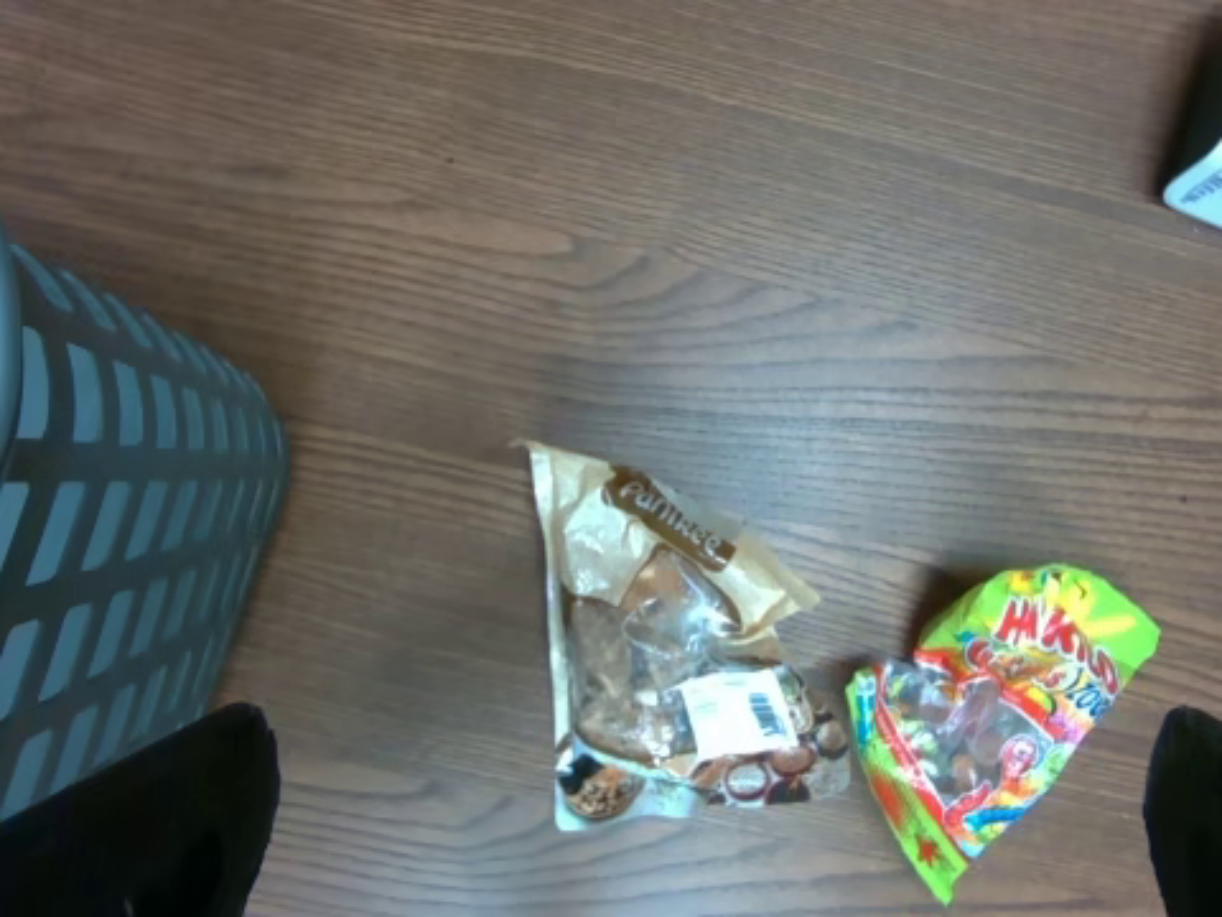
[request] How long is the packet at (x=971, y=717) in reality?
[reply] 6.1 inches
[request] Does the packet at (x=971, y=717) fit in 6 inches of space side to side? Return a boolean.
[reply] True
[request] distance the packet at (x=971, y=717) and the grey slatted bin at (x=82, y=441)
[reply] 14.6 inches
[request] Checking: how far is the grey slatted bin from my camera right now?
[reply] 8.3 inches
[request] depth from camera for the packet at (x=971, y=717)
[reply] 15.8 inches
